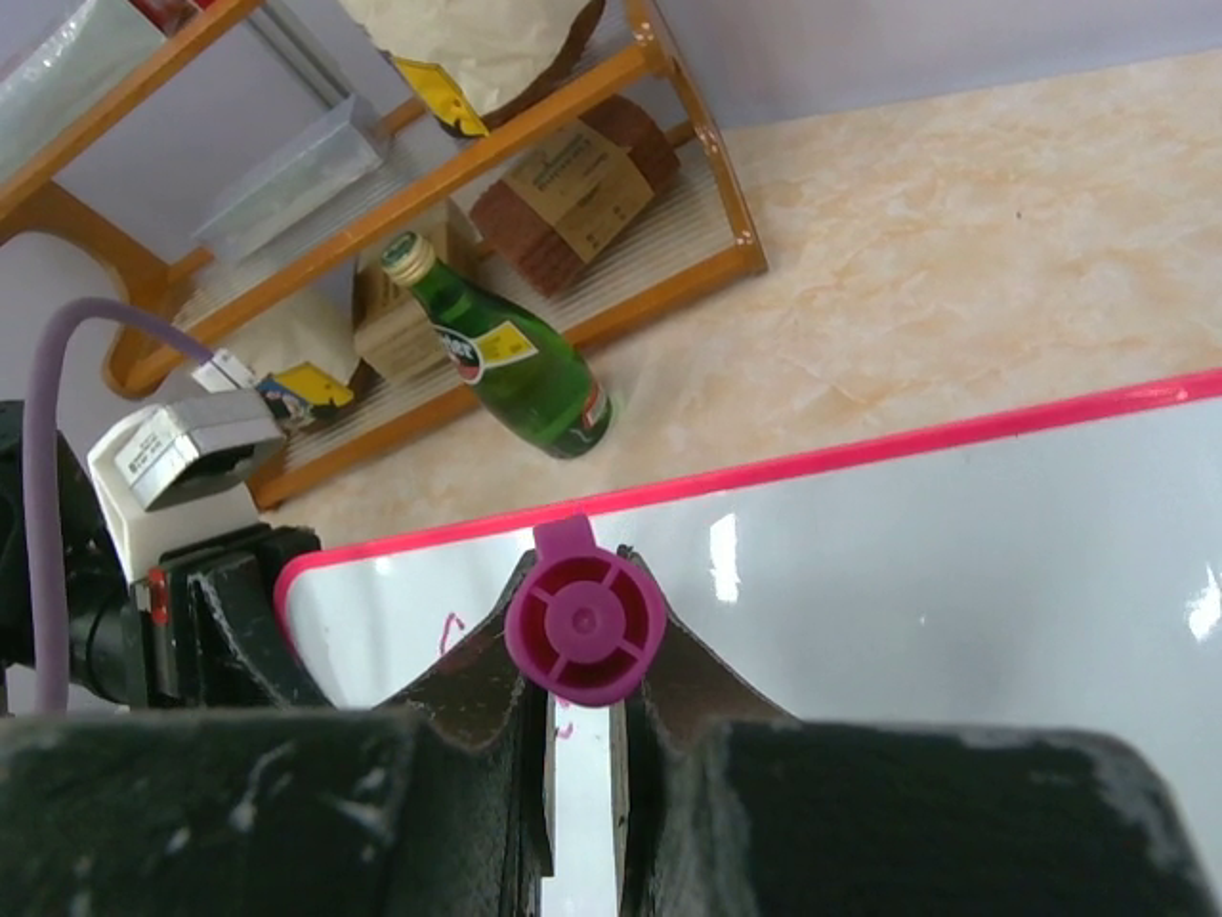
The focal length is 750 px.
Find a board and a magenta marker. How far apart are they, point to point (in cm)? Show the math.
Board: pixel (936, 574), depth ≈ 17.6 cm
Magenta marker: pixel (585, 625), depth ≈ 7.8 cm
Gap across the image ≈ 8.0 cm
Depth gap = 17.6 - 7.8 = 9.8 cm
Straight-line distance = √(gap across the image² + depth gap²) = √(8.0² + 9.8²) = 12.7 cm
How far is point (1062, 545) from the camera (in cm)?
16.3
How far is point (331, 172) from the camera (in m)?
0.55
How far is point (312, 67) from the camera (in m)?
0.76
